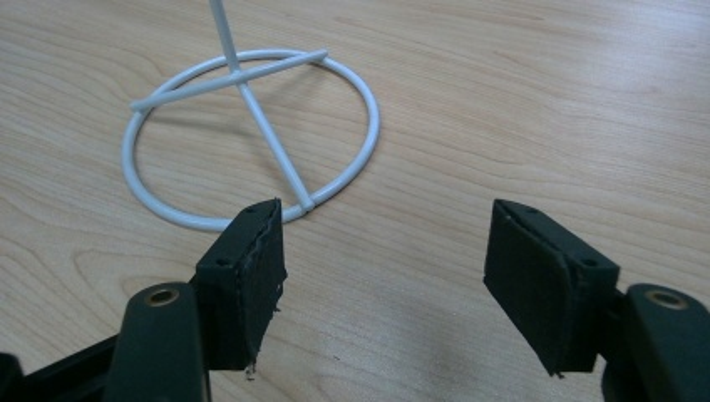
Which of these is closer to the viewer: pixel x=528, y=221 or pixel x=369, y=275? Pixel x=528, y=221 and pixel x=369, y=275 differ in depth, and the closer of them is pixel x=528, y=221.
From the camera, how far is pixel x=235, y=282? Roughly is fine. The distance from the camera to pixel x=235, y=282 comes out to 7 cm.
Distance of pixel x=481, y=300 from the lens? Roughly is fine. Pixel x=481, y=300 lies at roughly 14 cm from the camera.
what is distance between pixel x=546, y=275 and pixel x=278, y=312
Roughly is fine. Measured in 3D, the distance from pixel x=546, y=275 to pixel x=278, y=312 is 10 cm.
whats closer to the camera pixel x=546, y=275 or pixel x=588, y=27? Of pixel x=588, y=27 and pixel x=546, y=275, the one nearer the lens is pixel x=546, y=275.
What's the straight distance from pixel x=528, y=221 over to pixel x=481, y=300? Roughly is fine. The actual distance between pixel x=528, y=221 and pixel x=481, y=300 is close to 6 cm.
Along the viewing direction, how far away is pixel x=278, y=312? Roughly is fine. Pixel x=278, y=312 sits 14 cm from the camera.
